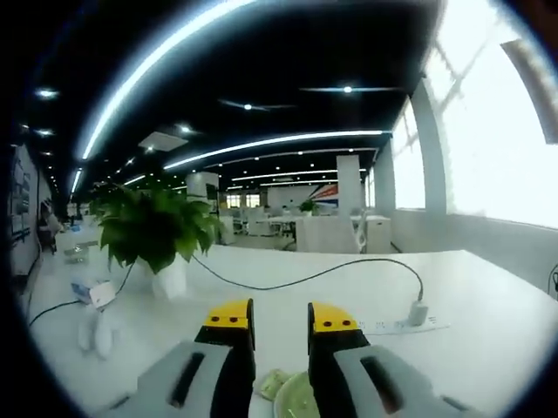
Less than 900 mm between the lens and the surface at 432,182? No
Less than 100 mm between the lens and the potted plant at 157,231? No
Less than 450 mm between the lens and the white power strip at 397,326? Yes
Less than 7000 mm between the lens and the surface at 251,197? Yes
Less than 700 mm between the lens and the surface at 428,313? Yes
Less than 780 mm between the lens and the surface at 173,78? No
